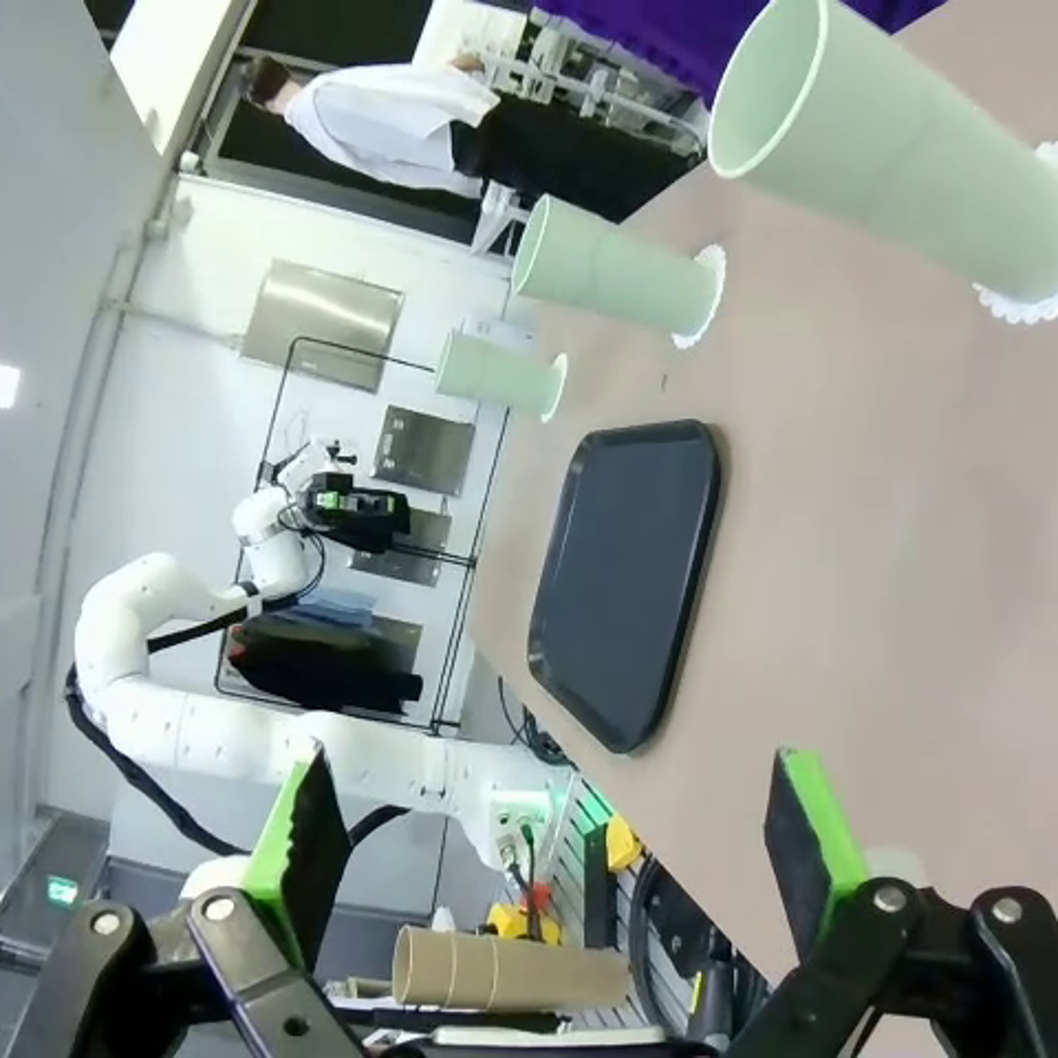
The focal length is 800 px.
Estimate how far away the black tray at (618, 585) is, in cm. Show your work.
Actual span ~ 26.8 cm
Edge pixels: (584, 726), (658, 424)
Apparent span = sqrt((658 - 584)**2 + (726 - 424)**2) = 311 px
Depth = focal length * actual span / apparent span = 800 * 26.8 / 311 = 68.9 cm
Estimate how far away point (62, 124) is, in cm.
251.6
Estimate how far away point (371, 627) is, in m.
4.373
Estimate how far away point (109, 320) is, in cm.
370.5
